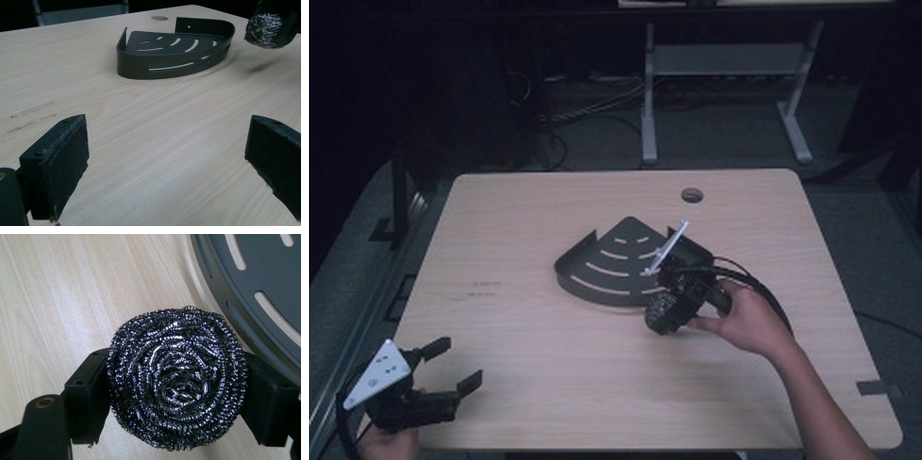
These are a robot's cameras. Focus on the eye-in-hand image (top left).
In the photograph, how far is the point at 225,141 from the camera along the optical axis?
22.9 centimetres

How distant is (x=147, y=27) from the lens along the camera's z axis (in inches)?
20.01

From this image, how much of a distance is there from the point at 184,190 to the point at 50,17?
147.2 cm

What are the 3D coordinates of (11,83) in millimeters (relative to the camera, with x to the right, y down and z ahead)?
(-202, -43, 294)

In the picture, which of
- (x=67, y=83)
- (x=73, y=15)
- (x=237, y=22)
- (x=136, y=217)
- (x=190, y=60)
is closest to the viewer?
(x=136, y=217)

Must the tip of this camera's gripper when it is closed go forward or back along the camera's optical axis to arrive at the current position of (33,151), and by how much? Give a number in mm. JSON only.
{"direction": "back", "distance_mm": 47}

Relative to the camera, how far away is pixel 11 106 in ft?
0.834

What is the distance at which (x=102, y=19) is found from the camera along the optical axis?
21.28 inches

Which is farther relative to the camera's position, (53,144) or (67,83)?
(67,83)

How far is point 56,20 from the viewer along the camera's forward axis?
1305mm

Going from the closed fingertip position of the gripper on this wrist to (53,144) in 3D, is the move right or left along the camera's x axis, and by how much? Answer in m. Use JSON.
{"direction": "left", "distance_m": 0.043}

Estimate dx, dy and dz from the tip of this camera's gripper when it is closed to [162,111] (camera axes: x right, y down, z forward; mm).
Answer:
(6, -9, 150)

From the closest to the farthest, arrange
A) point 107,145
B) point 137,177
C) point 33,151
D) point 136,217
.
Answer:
point 33,151 < point 136,217 < point 137,177 < point 107,145

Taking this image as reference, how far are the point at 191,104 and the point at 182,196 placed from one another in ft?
0.438

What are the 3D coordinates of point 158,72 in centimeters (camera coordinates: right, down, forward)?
(1.2, -6.4, 31.8)

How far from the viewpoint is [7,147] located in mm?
206

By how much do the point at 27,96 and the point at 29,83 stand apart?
0.033 m

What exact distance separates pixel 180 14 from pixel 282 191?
0.628 meters

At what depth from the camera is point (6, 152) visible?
20.1 centimetres

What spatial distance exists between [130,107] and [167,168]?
0.100 metres

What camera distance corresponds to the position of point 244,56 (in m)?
0.406

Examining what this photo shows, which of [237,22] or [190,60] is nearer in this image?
[190,60]

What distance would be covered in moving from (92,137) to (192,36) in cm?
36.3

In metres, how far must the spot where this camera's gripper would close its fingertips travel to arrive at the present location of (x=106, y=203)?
0.098

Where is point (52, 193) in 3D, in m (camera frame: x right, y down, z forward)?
(-0.032, 0.026, 0.066)

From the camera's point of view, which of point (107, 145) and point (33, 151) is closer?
point (33, 151)

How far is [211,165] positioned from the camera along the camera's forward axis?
20.4 cm
